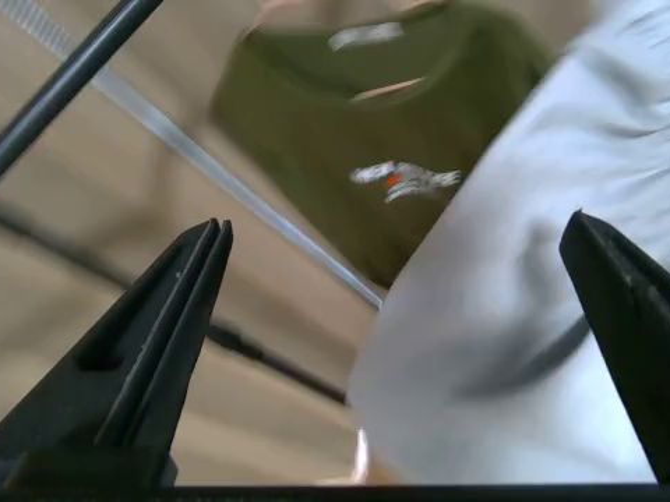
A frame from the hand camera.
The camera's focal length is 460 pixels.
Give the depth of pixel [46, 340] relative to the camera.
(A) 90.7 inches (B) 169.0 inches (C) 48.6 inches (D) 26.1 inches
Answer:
(D) 26.1 inches
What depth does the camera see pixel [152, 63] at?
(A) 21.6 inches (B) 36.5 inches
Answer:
(A) 21.6 inches
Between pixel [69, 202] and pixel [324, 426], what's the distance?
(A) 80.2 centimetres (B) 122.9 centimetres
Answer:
(A) 80.2 centimetres
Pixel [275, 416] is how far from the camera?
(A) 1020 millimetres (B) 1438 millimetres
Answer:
(A) 1020 millimetres
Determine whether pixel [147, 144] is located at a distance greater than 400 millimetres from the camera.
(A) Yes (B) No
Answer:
(A) Yes
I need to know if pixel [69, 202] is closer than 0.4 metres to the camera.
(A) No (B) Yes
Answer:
(A) No
